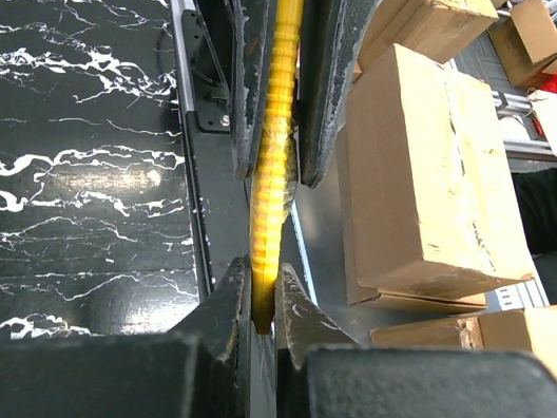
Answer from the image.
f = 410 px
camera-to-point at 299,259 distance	0.520 metres
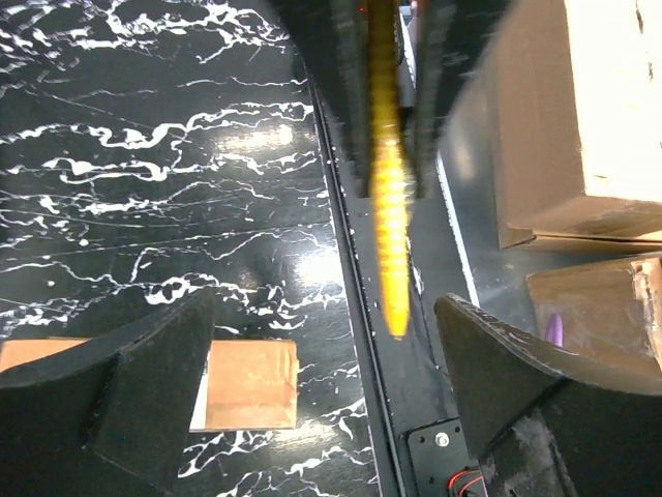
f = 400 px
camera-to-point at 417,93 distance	0.094 metres
